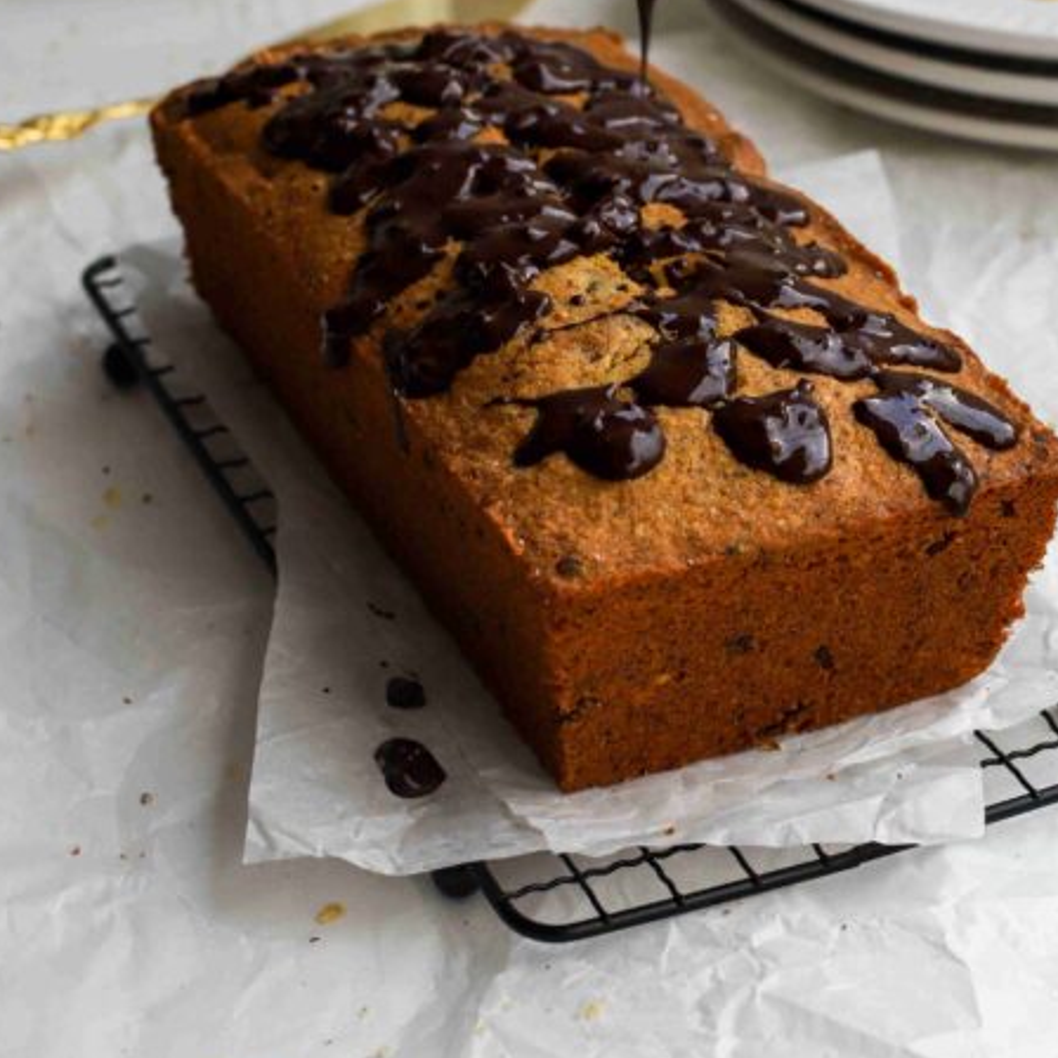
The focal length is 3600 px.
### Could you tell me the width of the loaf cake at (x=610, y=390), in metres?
Around 0.097 metres, I'd say.

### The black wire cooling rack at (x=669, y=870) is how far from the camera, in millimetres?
Close to 629 millimetres.

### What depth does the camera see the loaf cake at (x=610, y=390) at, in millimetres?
The depth is 632 millimetres.

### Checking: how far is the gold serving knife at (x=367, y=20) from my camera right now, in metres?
That's 0.855 metres.

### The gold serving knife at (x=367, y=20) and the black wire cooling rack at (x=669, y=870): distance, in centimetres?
About 28.8 centimetres.

